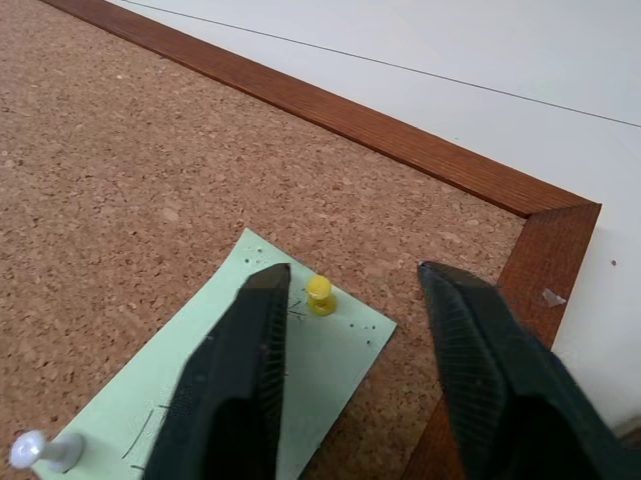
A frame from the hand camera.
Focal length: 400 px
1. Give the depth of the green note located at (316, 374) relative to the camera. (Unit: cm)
10.0 centimetres
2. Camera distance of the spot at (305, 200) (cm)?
13.3 centimetres
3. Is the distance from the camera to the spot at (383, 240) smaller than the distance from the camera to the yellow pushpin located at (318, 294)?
no
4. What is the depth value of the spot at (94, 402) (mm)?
96 millimetres
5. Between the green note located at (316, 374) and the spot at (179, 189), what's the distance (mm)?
79 millimetres
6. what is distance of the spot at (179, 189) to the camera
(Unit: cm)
13.6 centimetres
